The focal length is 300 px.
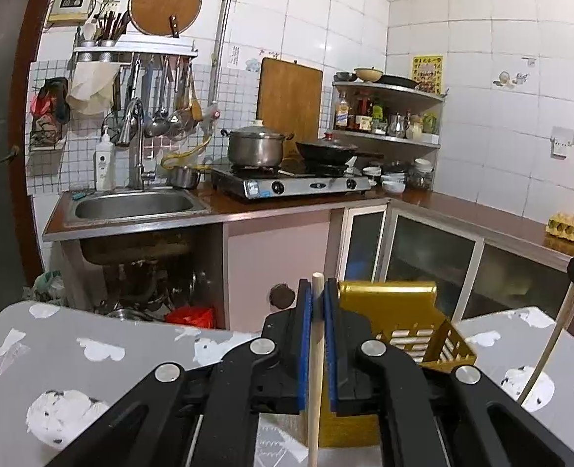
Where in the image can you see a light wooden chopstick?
[315,383]

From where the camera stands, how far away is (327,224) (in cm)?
141.3

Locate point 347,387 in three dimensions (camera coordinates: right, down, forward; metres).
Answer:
(0.014, 0.038, 0.066)

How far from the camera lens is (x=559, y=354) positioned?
0.348 metres

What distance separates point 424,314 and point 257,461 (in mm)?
235

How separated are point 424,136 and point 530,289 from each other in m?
1.172

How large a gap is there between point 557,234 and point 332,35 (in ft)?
5.856

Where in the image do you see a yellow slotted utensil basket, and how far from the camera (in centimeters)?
(414, 319), 29.7 centimeters

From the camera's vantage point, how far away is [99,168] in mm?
1147

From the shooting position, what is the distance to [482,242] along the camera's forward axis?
1134 mm

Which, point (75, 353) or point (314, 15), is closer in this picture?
point (75, 353)

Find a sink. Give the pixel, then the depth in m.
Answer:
[135, 205], 1.078 m

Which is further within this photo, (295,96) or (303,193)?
(295,96)

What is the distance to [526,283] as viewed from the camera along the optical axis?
3.342 ft

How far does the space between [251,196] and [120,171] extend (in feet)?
2.247

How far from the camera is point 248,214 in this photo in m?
1.060

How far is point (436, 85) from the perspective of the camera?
1.715 meters

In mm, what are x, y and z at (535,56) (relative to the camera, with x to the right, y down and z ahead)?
(1434, -1020, 1095)

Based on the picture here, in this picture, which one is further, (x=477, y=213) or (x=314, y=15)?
(x=314, y=15)

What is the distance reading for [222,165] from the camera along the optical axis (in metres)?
1.403
